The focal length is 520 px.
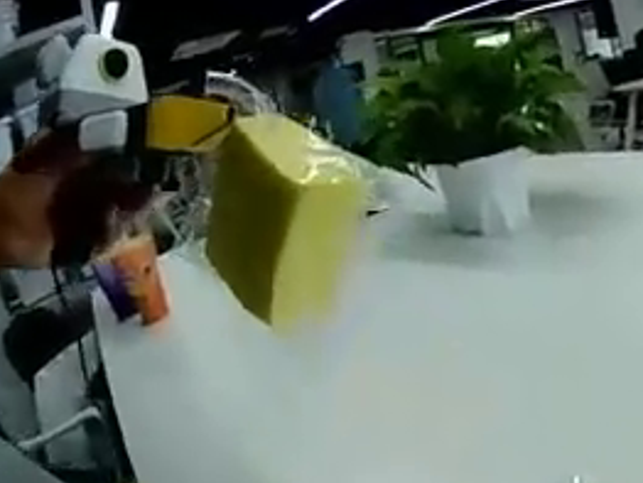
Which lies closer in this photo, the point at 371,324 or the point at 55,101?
the point at 55,101

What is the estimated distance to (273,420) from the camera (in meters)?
0.50

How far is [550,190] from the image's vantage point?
3.169 ft

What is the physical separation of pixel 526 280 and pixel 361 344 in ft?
0.71

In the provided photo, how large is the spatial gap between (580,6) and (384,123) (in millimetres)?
5402

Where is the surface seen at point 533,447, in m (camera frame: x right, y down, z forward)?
(0.146, 0.149, 0.326)

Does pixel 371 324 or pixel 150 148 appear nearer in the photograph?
pixel 150 148

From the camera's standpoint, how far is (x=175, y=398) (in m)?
0.63

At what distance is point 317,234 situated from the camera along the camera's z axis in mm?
232

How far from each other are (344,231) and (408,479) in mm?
213

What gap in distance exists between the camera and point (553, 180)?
3.426 feet

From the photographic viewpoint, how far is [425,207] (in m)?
1.15

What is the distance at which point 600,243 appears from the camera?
0.62 m

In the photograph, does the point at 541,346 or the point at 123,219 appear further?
the point at 541,346

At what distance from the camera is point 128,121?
28.3 cm

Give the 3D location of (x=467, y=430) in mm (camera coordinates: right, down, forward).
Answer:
(110, 149, 375)

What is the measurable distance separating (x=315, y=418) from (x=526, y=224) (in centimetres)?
51.9
